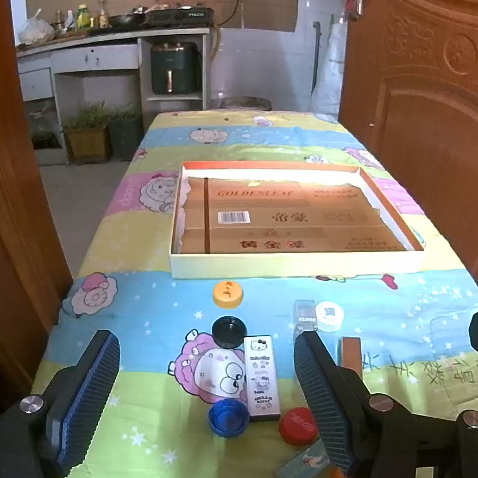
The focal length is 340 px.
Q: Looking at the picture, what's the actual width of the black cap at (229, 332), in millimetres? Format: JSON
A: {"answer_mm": 32}
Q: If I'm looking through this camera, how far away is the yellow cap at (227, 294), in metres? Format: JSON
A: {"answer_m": 0.326}
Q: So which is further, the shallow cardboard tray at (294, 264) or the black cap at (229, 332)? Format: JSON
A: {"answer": "shallow cardboard tray"}
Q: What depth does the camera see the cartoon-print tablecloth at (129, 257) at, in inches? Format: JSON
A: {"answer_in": 15.2}
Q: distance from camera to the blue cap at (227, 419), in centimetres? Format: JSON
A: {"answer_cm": 22.9}
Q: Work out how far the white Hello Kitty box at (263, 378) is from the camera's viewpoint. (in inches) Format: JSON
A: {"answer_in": 10.0}
